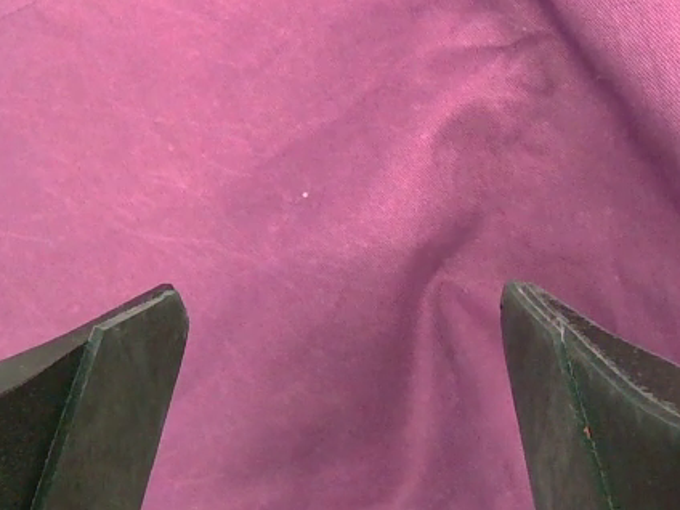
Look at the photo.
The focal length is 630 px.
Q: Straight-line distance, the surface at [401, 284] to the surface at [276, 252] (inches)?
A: 1.8
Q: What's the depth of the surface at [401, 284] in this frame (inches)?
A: 8.1
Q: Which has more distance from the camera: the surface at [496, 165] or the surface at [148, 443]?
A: surface at [496, 165]
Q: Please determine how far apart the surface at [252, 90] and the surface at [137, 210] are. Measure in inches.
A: 2.4
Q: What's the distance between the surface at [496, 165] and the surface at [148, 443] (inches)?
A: 5.5
